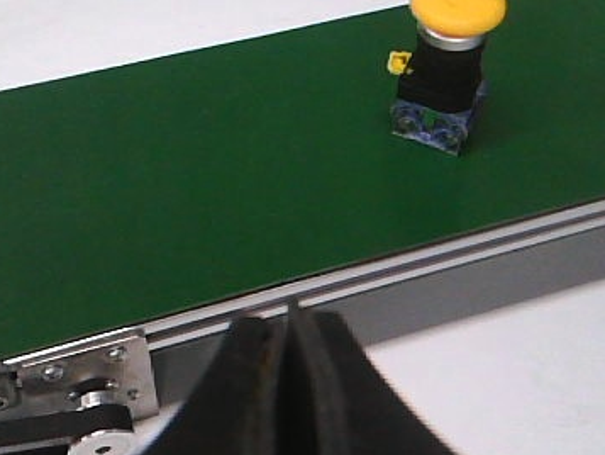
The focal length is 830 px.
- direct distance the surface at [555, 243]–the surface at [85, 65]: 29.9 cm
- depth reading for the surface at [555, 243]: 39.3 cm
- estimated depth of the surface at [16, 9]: 54.1 cm
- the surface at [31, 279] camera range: 33.6 cm
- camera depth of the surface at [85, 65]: 51.1 cm
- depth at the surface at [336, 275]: 34.2 cm
